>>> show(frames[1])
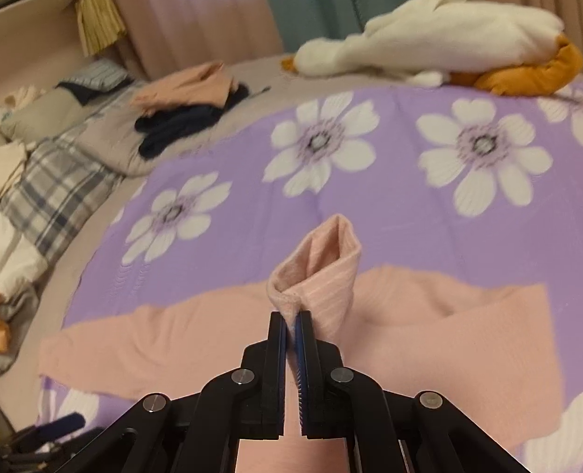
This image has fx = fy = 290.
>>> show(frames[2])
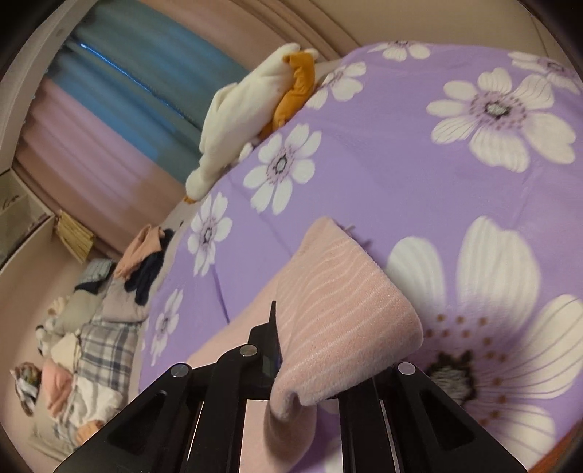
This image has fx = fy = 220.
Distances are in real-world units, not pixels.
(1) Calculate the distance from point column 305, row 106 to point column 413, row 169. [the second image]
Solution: Best guess: 17.3 inches.
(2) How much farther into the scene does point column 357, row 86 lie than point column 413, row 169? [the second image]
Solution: It's 8.5 inches farther away.
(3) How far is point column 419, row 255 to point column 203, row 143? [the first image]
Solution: About 22.8 inches apart.
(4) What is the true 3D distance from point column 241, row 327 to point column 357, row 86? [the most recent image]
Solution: Best guess: 23.4 inches.
